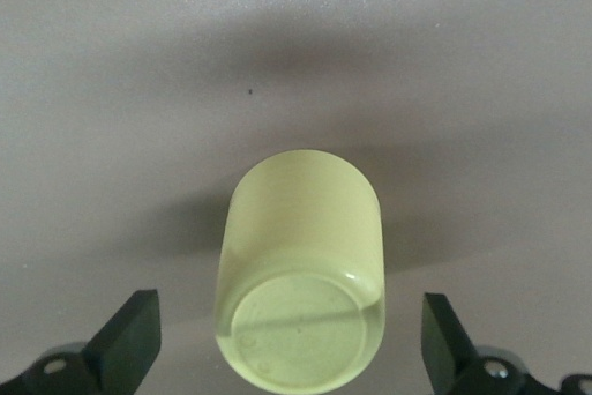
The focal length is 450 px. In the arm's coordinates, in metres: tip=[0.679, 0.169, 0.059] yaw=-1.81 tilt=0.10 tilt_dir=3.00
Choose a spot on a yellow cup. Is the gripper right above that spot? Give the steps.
Yellow cup: at (300, 282)
Spot straight below the gripper: (295, 303)
Gap right in the picture ≈ 0.003 m
Gap up in the picture ≈ 0.022 m
Picture right, in the arm's axes = (cos(yaw), sin(yaw)) = (cos(-1.81), sin(-1.81)) = (-0.237, -0.972)
Picture up, in the arm's axes = (-sin(yaw), cos(yaw)) = (0.972, -0.237)
Move = gap right × picture right + gap up × picture up = 0.003 × (-0.237, -0.972) + 0.022 × (0.972, -0.237) = (0.021, -0.008) m
Goal = tip + move = (0.679, 0.169) + (0.021, -0.008) = (0.700, 0.161) m
Length of the move = √(0.021² + (-0.008)²) = 0.022 m
Lined up (within 0.02 m)? 0.022 ≥ 0.02, so no
